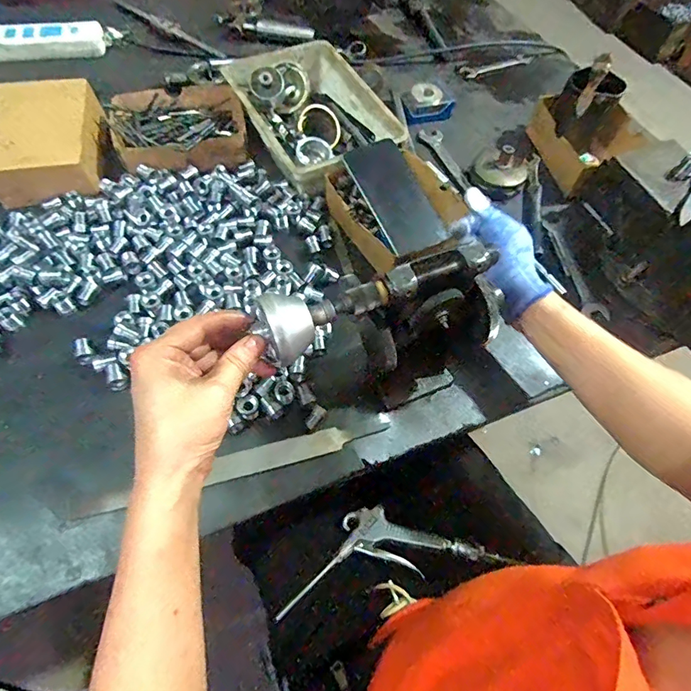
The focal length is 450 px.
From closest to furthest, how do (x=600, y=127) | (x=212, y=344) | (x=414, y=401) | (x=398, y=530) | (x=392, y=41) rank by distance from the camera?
(x=212, y=344), (x=414, y=401), (x=398, y=530), (x=600, y=127), (x=392, y=41)

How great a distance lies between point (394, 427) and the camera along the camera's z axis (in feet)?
1.531

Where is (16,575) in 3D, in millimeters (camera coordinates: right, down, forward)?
(-277, 193, 375)

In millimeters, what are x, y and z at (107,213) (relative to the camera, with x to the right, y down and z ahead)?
(-297, -165, 559)

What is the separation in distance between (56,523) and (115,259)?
29.3cm

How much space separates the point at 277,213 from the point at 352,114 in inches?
8.73

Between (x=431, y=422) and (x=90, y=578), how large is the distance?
0.345 metres

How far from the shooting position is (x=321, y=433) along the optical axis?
446 millimetres

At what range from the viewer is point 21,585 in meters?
0.371

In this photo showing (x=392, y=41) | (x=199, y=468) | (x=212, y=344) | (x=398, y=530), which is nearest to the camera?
(x=199, y=468)

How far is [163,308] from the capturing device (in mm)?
497

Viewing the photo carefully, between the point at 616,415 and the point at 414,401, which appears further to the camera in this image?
the point at 414,401

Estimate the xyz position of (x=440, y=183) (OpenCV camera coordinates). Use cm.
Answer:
(13.0, -22.3, 61.4)

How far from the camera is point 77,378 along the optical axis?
0.456 metres

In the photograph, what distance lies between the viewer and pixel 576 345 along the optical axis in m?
0.425

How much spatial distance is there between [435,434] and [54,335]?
1.377 ft

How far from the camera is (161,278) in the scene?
0.518 meters

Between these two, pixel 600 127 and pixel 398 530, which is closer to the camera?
pixel 398 530

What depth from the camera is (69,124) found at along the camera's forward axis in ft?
1.863

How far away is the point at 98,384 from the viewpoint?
45.5 centimetres

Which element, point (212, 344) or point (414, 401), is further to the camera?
point (414, 401)

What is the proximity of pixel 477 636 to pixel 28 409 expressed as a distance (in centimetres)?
44.5

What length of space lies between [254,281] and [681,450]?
445 mm
